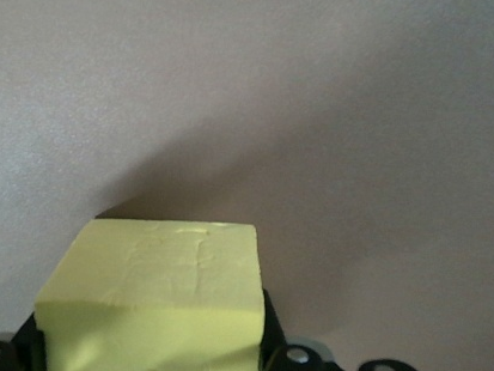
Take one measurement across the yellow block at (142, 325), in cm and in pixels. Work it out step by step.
Actual size ≈ 6.0 cm
Endpoints: (38, 325), (262, 325)
Size in the image = 262 - 38 = 224 px
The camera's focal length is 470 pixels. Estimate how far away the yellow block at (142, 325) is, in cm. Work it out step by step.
Depth = focal length · actual size / size in the image = 470 · 6.0 / 224 = 12.6 cm
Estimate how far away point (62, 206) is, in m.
0.179
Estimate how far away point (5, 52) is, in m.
0.166
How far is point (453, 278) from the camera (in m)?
0.171
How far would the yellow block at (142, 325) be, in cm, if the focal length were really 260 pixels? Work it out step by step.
Depth = focal length · actual size / size in the image = 260 · 6.0 / 224 = 7.0 cm
